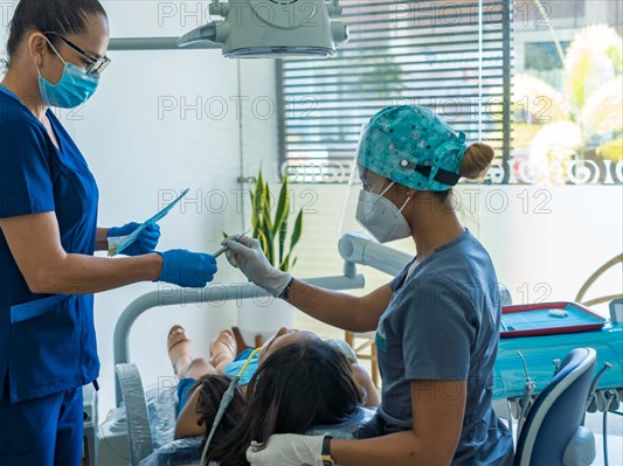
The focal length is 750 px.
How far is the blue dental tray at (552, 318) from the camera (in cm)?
177.6
